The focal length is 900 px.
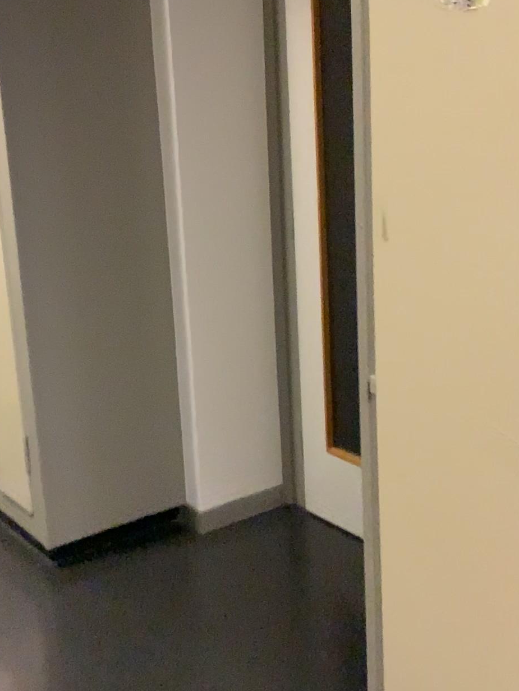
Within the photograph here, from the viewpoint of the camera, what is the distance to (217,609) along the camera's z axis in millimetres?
2738

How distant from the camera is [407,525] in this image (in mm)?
1535

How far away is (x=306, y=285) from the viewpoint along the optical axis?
10.3 ft

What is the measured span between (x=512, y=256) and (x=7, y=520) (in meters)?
2.60

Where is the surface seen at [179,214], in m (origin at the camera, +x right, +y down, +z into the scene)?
(-0.27, -0.44, 3.02)

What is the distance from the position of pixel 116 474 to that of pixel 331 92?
1.48 m

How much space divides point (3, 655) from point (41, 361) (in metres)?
0.88

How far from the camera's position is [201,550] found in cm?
312

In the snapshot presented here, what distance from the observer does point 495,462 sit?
4.44 feet

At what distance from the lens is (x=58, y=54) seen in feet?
8.90

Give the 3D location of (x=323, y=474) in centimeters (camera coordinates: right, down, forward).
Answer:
(22, 46, 322)

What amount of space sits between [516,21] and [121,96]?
1922mm

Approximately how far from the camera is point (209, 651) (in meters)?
2.52

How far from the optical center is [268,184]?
10.3ft

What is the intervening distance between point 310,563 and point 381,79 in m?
1.95

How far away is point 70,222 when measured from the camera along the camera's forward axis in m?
2.84

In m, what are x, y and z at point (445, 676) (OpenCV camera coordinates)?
(0.31, 0.55, 1.52)
